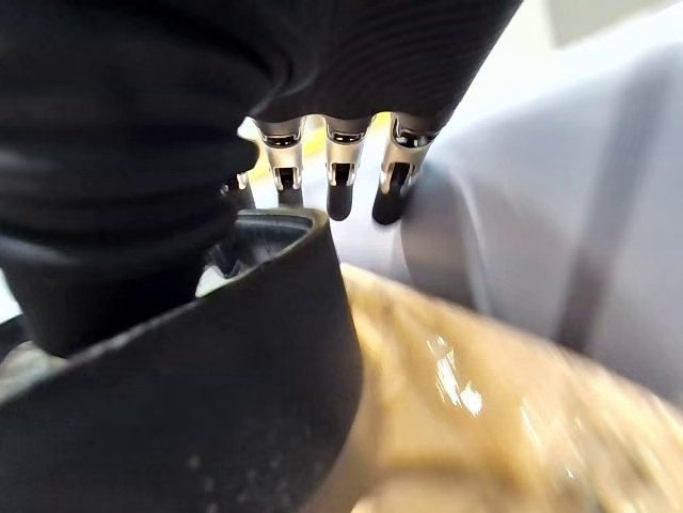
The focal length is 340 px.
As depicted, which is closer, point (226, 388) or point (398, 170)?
point (226, 388)

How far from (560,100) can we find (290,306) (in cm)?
15.5

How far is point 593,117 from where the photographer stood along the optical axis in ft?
0.468

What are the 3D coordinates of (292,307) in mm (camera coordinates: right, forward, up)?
(-7, 70, -7)

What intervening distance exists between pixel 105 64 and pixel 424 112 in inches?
2.85

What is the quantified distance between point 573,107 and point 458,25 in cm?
12.2

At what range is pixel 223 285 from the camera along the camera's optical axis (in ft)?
0.194

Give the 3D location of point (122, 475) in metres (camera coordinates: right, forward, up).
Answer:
(-0.029, 0.049, -0.029)

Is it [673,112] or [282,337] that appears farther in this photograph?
[673,112]

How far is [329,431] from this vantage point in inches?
3.29

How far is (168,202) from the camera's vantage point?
0.189ft

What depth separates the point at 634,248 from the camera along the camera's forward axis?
5.96 inches

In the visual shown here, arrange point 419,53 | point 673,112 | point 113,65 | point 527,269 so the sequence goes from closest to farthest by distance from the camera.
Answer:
point 113,65 < point 419,53 < point 673,112 < point 527,269

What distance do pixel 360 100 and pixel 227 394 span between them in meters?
0.070

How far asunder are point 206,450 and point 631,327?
0.197 metres

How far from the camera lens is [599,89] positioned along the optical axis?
0.137 metres

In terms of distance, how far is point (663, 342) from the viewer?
15.5 centimetres

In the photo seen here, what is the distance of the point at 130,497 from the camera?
0.050m

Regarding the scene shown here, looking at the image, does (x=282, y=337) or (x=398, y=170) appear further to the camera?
(x=398, y=170)

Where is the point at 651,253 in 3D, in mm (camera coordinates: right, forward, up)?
(144, 148, 8)

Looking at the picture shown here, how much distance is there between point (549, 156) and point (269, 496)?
6.95 inches

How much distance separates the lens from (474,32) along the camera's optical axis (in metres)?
0.061

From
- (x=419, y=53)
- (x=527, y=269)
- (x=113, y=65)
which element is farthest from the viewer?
(x=527, y=269)
